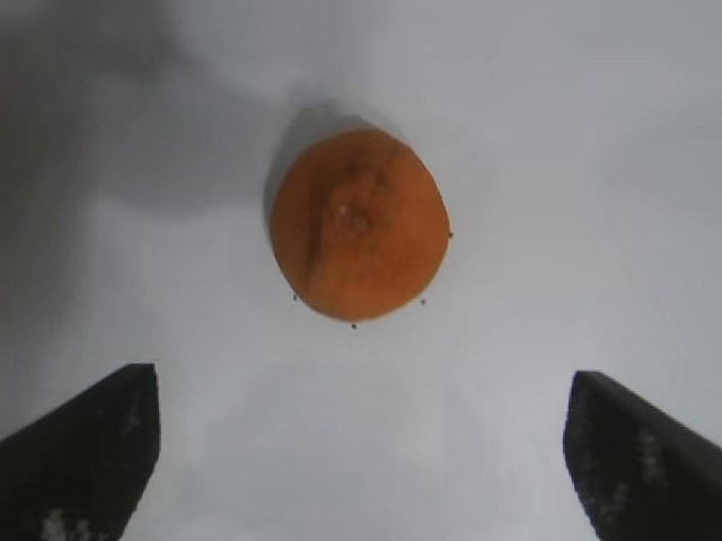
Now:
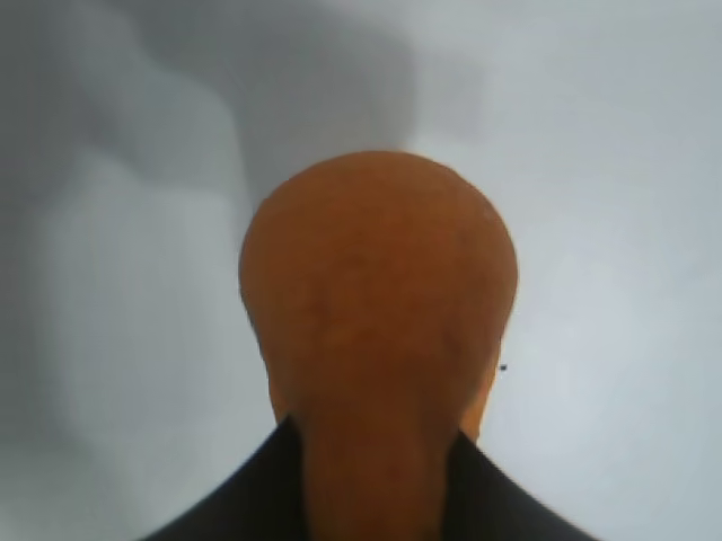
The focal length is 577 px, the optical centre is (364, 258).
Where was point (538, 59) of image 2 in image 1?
out of view
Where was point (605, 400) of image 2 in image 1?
[639, 261]
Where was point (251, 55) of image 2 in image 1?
out of view
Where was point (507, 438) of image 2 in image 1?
[517, 314]
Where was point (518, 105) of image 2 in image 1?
out of view
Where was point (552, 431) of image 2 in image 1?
[573, 302]
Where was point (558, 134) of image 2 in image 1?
out of view
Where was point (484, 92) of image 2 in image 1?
out of view
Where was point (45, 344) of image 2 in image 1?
out of view
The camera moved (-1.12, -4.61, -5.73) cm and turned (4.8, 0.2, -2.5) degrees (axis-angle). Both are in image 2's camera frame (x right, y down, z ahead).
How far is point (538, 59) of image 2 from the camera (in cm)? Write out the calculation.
Match in image 1: out of view, so can't triangulate
Depth by eye ≈ 27.8 cm
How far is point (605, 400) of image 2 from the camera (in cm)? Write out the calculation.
Match in image 1: (639, 261)
Lens distortion: small
Corrected for the turn = (639, 261) rotated by (-4.8, -0.2, 2.5) degrees = (636, 321)
Shift in y = 321 - 400 = -79 px
Pixels from centre = 321 - 258 = 63 px
Depth = (focal length * move down - pixels from centre * move ahead) / shift = (577 * (-4.61) - 63 * (-5.73)) / (-79) = (-2659.97 - (-360.99)) / (-79) = -2298.98 / (-79) = 29.1 cm
